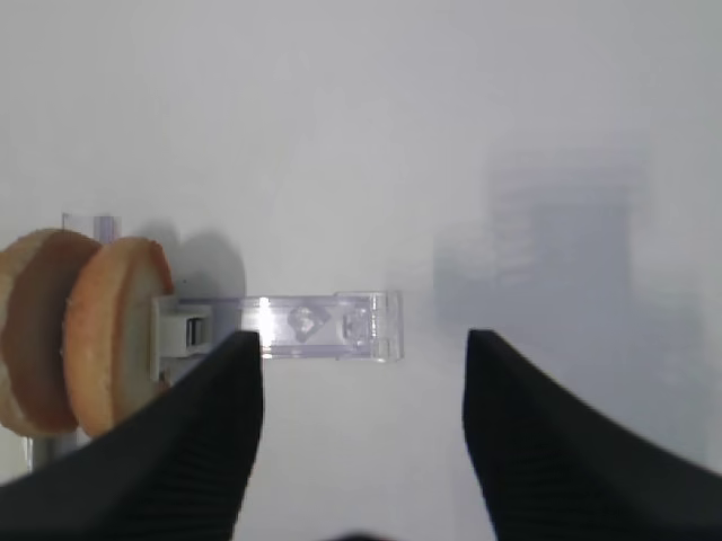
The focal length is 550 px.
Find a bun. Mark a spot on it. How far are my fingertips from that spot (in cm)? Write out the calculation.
Where the fingertips would meet: pixel (362, 366), depth ≈ 12.2 cm
Bun: pixel (108, 382), depth ≈ 22.6 cm
Forward = object depth - fingertip depth = 22.6 - 12.2 = 10.4 cm
Right of the fingertips ≈ -10.3 cm
Down from the fingertips ≈ 2.8 cm
Distance = √(forward² + right² + down²) = √(10.4² + (-10.3)² + 2.8²) = 14.9 cm
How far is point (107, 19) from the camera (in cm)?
32.4
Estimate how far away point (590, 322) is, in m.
0.296
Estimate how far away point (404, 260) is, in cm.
30.5
